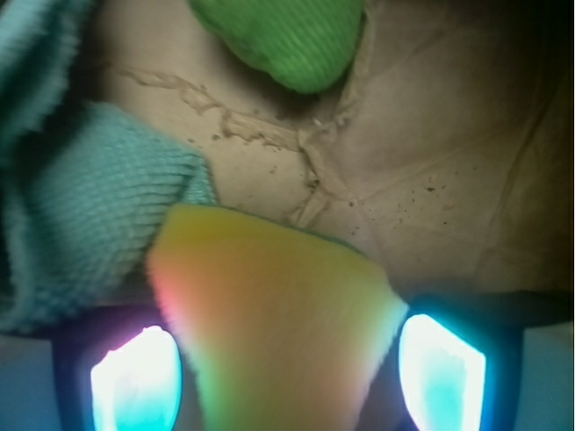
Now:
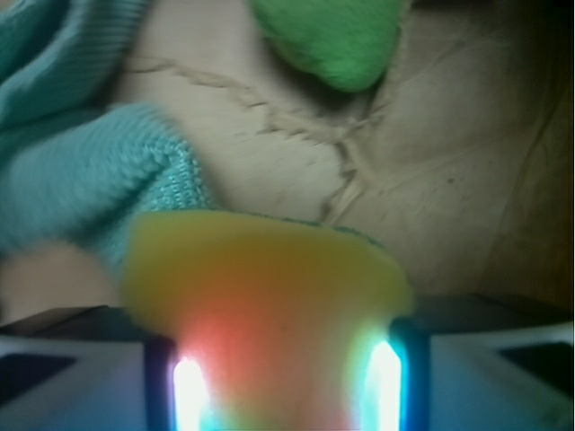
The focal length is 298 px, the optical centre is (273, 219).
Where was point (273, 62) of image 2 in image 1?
[226, 58]
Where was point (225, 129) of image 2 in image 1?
[177, 136]
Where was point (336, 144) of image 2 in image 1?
[299, 150]
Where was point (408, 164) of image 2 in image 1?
[381, 172]
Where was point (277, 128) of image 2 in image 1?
[233, 133]
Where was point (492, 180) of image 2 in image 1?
[477, 187]
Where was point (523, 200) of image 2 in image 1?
[511, 210]
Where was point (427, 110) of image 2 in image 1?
[401, 111]
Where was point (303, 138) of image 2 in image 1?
[262, 144]
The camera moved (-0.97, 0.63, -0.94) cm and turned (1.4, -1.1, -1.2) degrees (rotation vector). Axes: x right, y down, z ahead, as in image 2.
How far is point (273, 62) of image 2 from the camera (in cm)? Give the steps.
In image 1: (226, 58)
Lens distortion: small
With the camera's turn undone = (226, 58) rotated by (-1.4, 1.1, 1.2) degrees = (236, 67)
Parallax in x = 236 − 273 = -37 px
Pixels from centre = 236 − 273 = -37 px
Depth = (focal length × move right − pixels from centre × move ahead) / parallax = (298 × (-0.97) − (-37) × (-0.94)) / (-37) = (-289.06 − 34.78) / (-37) = -323.84 / (-37) = 8.8 cm
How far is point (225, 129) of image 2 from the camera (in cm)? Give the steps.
In image 1: (177, 136)
Lens distortion: small
With the camera's turn undone = (177, 136) rotated by (-1.4, 1.1, 1.2) degrees = (186, 142)
Parallax in x = 186 − 225 = -39 px
Pixels from centre = 186 − 273 = -87 px
Depth = (focal length × move right − pixels from centre × move ahead) / parallax = (298 × (-0.97) − (-87) × (-0.94)) / (-39) = (-289.06 − 81.78) / (-39) = -370.84 / (-39) = 9.5 cm
